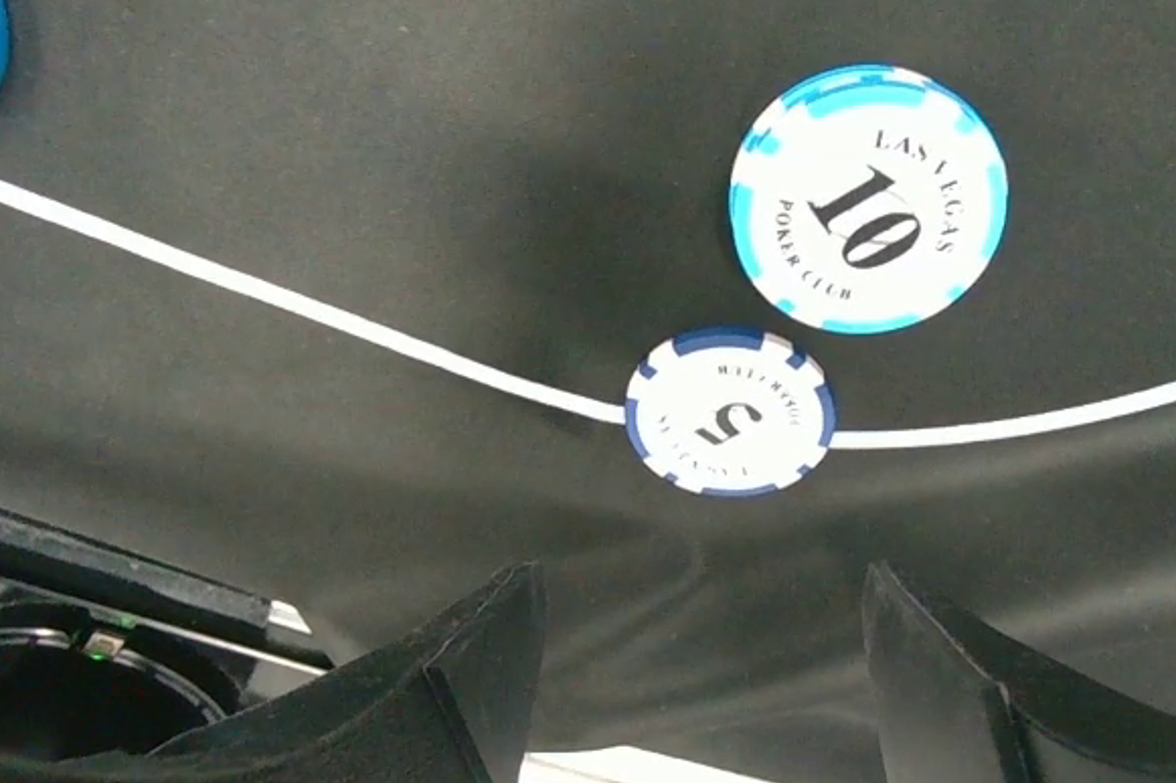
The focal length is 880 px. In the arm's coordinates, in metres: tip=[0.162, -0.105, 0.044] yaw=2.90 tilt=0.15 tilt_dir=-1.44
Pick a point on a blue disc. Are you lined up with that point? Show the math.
Blue disc: at (731, 405)
Where the gripper would land: (708, 446)
Error right in the image ≈ 0.004 m
Error up in the image ≈ 0.010 m
Image right, in the arm's axes = (cos(yaw), sin(yaw)) = (cos(2.90), sin(2.90)) = (-0.971, 0.239)
Image up, in the arm's axes = (-sin(yaw), cos(yaw)) = (-0.239, -0.971)
Move = error right × image right + error up × image up = 0.004 × (-0.971, 0.239) + 0.010 × (-0.239, -0.971) = (-0.006, -0.009) m
New position = tip + move = (0.162, -0.105) + (-0.006, -0.009) = (0.156, -0.114) m
Length of the move = √((-0.006)² + (-0.009)²) = 0.011 m
Lined up (within 0.02 m)? 0.011 < 0.02, so yes
